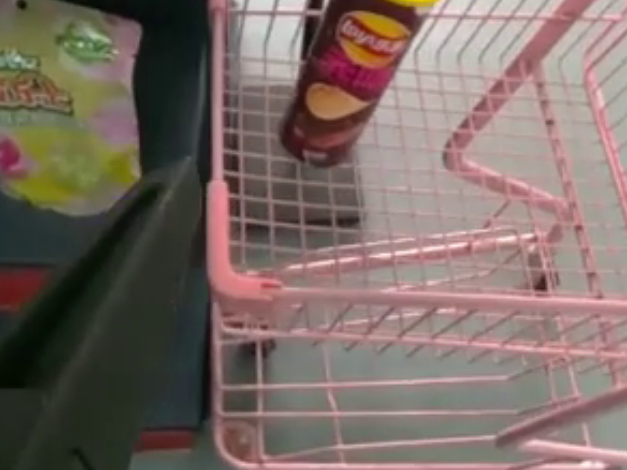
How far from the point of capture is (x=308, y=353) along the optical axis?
1128 mm

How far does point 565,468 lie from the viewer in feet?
3.216

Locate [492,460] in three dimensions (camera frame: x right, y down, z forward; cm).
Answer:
(27.9, 35.0, 108.4)

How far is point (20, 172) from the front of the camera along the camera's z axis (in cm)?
62.4

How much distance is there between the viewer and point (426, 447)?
1083 millimetres

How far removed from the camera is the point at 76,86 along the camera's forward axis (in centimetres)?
54.8

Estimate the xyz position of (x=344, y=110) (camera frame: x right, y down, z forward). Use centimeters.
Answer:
(2.5, -9.3, 53.3)

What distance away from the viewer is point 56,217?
2.166 ft

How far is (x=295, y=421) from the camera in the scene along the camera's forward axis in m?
1.076

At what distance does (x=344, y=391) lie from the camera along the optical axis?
43.74 inches

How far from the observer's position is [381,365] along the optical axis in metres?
1.136
